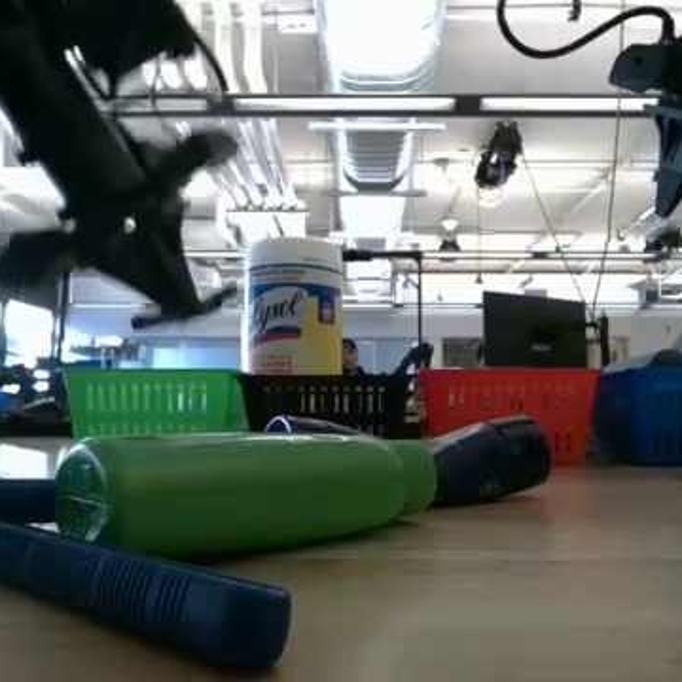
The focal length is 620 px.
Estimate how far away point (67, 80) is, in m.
0.389
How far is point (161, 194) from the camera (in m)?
0.406
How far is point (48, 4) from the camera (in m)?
0.399
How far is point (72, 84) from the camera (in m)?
0.391
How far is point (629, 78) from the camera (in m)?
0.399
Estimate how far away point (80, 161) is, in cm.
38.8
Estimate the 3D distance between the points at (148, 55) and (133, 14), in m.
0.028
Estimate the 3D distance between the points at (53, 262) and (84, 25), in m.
0.158
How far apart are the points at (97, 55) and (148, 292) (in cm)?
15.5
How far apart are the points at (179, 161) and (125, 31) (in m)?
0.094
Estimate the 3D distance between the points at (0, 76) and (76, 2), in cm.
6.5
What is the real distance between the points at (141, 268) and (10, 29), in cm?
16.1
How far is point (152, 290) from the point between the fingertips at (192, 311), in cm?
3.2
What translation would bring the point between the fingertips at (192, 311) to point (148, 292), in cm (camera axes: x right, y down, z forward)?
-2.5, -1.2, -1.8
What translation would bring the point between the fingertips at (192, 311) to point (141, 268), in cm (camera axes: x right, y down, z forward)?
-3.0, -2.9, -1.9
